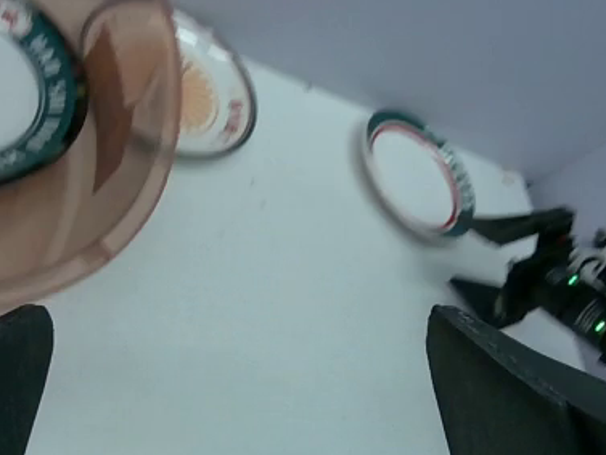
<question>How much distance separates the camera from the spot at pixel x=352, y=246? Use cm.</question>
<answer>71.0 cm</answer>
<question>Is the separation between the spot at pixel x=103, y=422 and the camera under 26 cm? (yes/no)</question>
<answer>no</answer>
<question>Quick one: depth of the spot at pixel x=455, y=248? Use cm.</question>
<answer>83.2 cm</answer>
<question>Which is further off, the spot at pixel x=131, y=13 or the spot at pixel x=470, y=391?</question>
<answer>the spot at pixel x=131, y=13</answer>
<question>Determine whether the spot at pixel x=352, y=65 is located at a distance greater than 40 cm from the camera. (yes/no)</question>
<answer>yes</answer>
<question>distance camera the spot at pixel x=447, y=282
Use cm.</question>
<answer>78.8 cm</answer>
